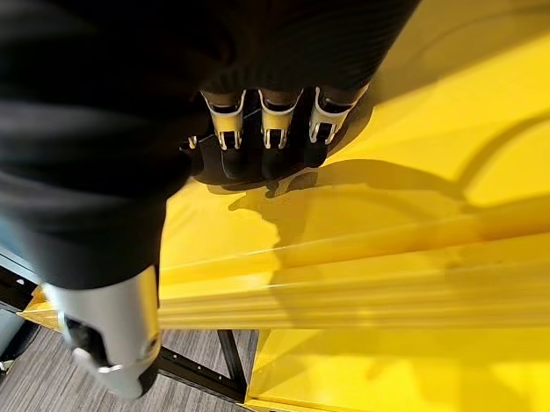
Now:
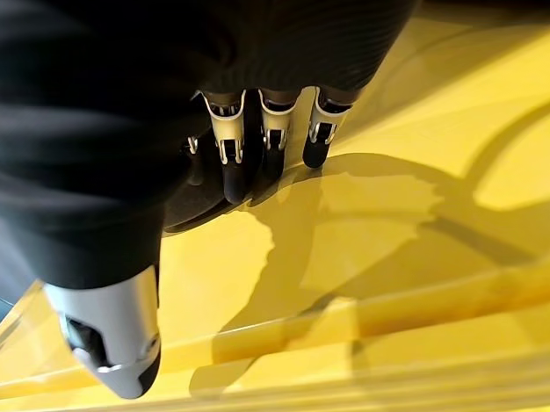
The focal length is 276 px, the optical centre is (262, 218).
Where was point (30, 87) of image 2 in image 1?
on the gripper
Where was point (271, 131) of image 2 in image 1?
on the gripper
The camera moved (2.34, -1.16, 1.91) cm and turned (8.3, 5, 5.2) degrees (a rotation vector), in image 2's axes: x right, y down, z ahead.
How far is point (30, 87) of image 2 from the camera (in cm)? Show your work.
Match in image 1: it moves with the camera, so can't triangulate
Estimated depth ~ 3.9 cm
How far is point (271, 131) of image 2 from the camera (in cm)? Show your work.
Match in image 1: it moves with the camera, so can't triangulate
Estimated depth ~ 13.9 cm
